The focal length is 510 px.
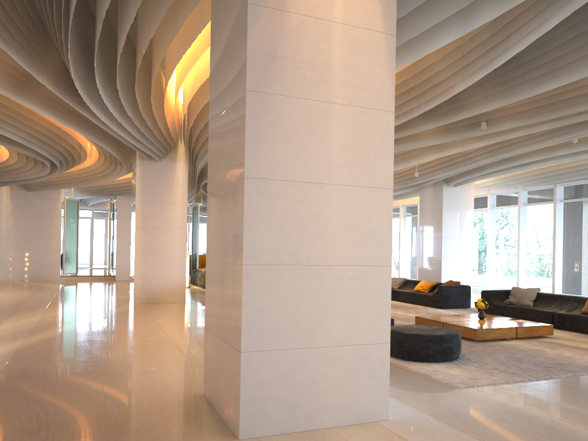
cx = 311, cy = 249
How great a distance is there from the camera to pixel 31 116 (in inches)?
389

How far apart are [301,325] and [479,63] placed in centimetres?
412

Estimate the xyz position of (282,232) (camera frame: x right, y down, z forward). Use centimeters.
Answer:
(-21, -13, 376)

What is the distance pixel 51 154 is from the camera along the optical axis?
12.6 m

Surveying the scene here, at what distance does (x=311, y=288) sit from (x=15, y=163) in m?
15.2

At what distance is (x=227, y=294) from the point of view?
4.02 meters

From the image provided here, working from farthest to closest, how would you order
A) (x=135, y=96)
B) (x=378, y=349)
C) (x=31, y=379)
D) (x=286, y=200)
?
(x=135, y=96)
(x=31, y=379)
(x=378, y=349)
(x=286, y=200)

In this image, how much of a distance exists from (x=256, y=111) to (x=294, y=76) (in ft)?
1.34

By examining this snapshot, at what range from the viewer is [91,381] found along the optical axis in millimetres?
5143

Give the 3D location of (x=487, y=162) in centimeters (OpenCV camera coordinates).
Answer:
(412, -204, 1194)

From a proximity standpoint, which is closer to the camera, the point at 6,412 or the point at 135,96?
the point at 6,412

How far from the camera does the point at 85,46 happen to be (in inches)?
294

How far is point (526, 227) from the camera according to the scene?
53.8ft

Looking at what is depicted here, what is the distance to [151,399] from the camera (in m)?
4.57

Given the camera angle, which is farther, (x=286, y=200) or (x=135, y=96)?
(x=135, y=96)

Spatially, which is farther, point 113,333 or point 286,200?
point 113,333

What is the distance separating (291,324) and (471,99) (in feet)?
17.9

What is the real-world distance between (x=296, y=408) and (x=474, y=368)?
300 cm

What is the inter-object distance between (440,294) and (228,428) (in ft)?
30.7

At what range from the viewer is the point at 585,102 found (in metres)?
7.36

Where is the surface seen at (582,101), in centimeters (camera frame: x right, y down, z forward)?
(394, -215, 740)

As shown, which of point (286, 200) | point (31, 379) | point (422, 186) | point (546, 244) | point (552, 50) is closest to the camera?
point (286, 200)

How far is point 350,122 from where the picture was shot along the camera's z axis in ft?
13.1
